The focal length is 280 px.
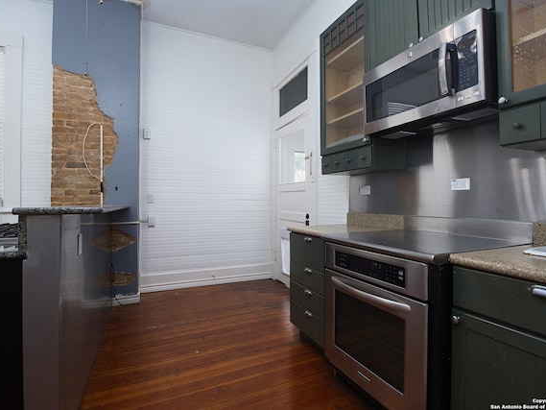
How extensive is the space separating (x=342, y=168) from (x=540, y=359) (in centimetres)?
167

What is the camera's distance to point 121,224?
126 inches

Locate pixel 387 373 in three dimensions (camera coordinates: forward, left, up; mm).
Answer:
(1397, -558, -823)

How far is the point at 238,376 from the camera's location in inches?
72.2

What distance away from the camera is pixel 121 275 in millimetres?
3189

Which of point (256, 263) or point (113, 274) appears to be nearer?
point (113, 274)

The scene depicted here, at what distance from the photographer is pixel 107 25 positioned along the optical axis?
10.2ft

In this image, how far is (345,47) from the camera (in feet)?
7.76

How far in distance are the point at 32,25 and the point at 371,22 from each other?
3633 millimetres

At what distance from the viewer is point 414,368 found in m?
1.24

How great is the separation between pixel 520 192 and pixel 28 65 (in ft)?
15.0

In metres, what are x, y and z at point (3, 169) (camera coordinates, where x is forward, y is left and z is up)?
(3.00, 2.95, 0.39)

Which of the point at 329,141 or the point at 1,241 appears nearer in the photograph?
the point at 1,241

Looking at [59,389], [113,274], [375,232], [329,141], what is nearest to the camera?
[59,389]

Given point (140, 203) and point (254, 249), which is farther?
point (254, 249)

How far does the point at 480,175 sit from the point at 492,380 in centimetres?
115

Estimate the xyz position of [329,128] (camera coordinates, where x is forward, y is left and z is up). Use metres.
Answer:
(2.55, -0.51, 0.69)

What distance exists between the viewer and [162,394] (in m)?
1.67

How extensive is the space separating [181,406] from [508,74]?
2331 mm

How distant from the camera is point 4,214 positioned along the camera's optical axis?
3.01m

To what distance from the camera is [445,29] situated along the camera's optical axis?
149cm

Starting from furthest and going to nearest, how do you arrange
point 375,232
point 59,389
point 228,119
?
1. point 228,119
2. point 375,232
3. point 59,389

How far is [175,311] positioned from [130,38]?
10.1ft
